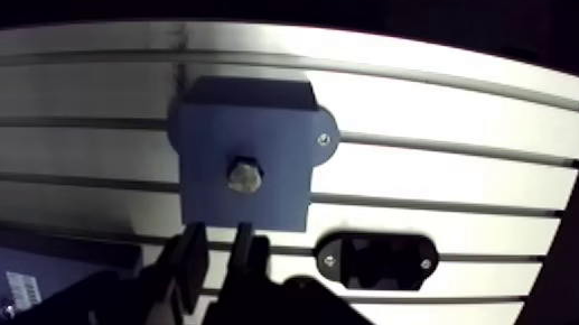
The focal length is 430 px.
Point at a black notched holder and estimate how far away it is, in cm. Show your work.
Pixel: (375, 261)
Edges: (313, 258), (438, 262)
Span in pixels = sqrt((438 - 313)^2 + (262 - 258)^2) = 125 px
Actual span: about 10.4 cm
Distance = focal length * actual span / span in pixels = 430 * 10.4 / 125 = 35.8 cm
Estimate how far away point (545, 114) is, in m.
0.293
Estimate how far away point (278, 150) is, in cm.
22.9
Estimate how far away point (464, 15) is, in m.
1.121
